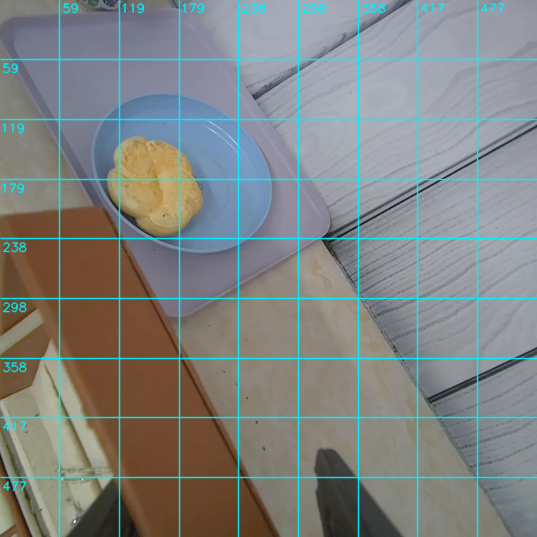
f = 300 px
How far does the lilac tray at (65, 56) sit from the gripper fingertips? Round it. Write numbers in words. Seventeen inches
